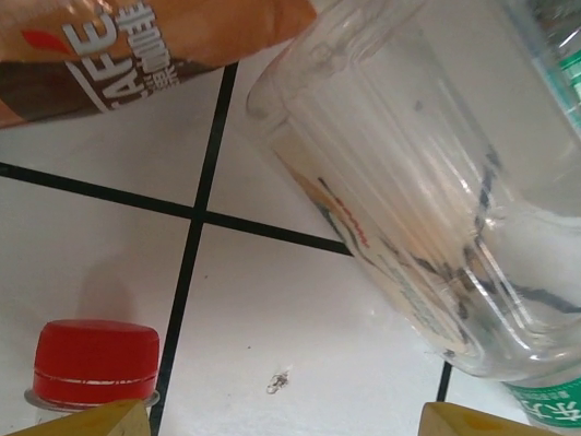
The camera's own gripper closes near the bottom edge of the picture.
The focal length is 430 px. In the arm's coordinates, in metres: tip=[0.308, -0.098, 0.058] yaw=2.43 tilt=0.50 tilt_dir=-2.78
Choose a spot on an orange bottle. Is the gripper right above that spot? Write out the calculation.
Orange bottle: at (127, 44)
Where the gripper would land: (244, 365)
Gap right in the image ~ -0.031 m
Gap up in the image ~ 0.080 m
Image right, in the arm's axes = (cos(yaw), sin(yaw)) = (cos(2.43), sin(2.43)) = (-0.757, 0.653)
Image up, in the arm's axes = (-sin(yaw), cos(yaw)) = (-0.653, -0.757)
Move = gap right * image right + gap up * image up = -0.031 * (-0.757, 0.653) + 0.080 * (-0.653, -0.757) = (-0.029, -0.081) m
Target = tip + move = (0.308, -0.098) + (-0.029, -0.081) = (0.279, -0.179) m
Distance to move = sqrt((-0.029)**2 + (-0.081)**2) = 0.086 m
Lined up (within 0.02 m)? 0.086 >= 0.02, so no
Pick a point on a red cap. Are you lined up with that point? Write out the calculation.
Red cap: at (96, 358)
Where the gripper would land: (244, 365)
Gap right in the image ~ -0.040 m
Gap up in the image ~ 0.011 m
Image right, in the arm's axes = (cos(yaw), sin(yaw)) = (cos(2.43), sin(2.43)) = (-0.757, 0.653)
Image up, in the arm's axes = (-sin(yaw), cos(yaw)) = (-0.653, -0.757)
Move = gap right * image right + gap up * image up = -0.040 * (-0.757, 0.653) + 0.011 * (-0.653, -0.757) = (0.023, -0.034) m
Target = tip + move = (0.308, -0.098) + (0.023, -0.034) = (0.331, -0.132) m
Distance to move = sqrt(0.023**2 + (-0.034)**2) = 0.041 m
Lined up (within 0.02 m)? 0.041 >= 0.02, so no
